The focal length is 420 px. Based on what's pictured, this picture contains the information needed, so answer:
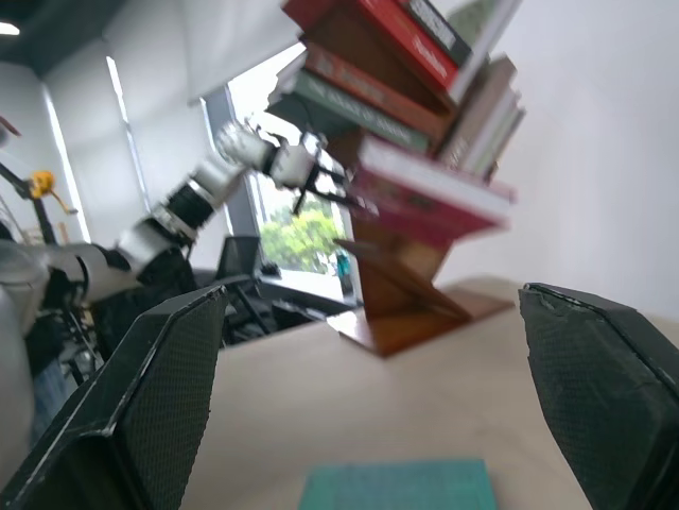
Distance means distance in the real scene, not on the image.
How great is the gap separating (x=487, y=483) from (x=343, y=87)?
1.326 ft

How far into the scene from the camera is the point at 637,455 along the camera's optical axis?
2.44 inches

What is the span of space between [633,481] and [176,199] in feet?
1.842

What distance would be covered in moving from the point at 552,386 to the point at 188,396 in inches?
2.84

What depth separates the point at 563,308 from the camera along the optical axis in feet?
0.268

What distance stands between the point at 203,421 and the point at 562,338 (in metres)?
0.073

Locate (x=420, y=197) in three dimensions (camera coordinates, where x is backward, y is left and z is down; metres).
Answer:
(-0.441, -0.092, -0.060)

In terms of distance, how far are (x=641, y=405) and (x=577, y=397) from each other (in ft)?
0.053

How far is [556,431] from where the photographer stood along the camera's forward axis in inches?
3.34

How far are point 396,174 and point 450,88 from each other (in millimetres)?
197

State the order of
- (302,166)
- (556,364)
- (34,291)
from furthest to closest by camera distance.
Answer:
(302,166), (34,291), (556,364)

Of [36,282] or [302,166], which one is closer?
[36,282]

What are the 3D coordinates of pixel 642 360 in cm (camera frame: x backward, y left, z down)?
(-6.5, -4.8, 1.7)

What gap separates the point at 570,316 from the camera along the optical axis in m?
0.079

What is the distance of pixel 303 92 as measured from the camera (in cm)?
46.3

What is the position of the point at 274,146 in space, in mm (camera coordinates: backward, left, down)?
(-527, 75, -136)

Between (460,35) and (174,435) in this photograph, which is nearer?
(174,435)

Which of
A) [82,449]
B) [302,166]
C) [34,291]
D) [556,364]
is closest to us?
[82,449]

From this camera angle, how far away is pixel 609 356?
6.8cm

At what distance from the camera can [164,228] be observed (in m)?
0.545

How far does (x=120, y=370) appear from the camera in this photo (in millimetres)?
64

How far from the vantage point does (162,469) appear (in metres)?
0.066
